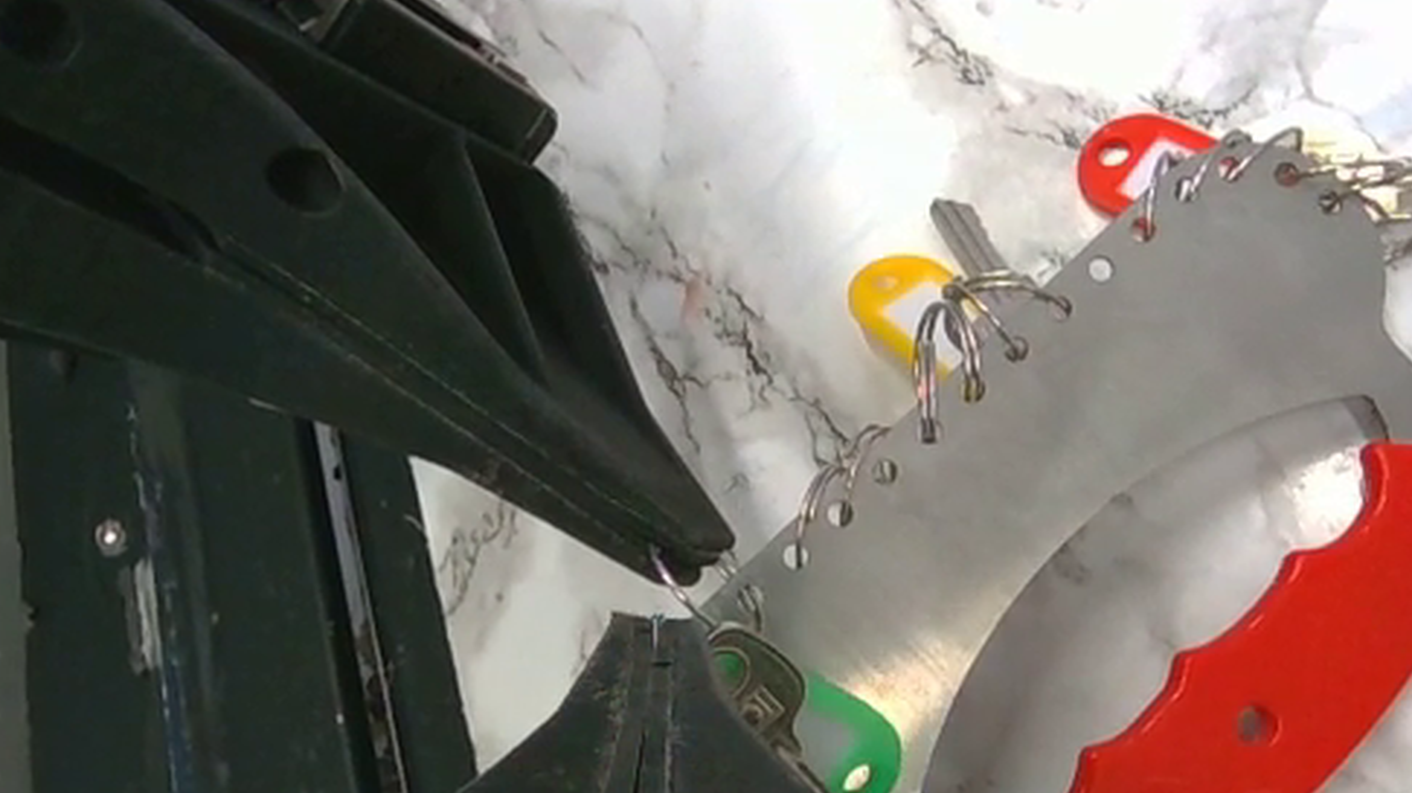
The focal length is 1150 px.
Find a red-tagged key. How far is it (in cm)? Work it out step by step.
Position in the image: (1120, 158)
Edge pixels: (1080, 191), (1177, 122)
Size in the image = sqrt((1177 - 1080)**2 + (191 - 122)**2) = 119 px
Physical size ~ 2.3 cm
Distance from the camera = focal length * physical size / size in the image = 1150 * 2.3 / 119 = 22.2 cm
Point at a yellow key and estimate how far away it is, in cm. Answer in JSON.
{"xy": [893, 289], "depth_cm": 24.8}
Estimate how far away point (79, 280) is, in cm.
14.4
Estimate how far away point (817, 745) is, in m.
0.174
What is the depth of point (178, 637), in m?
0.332
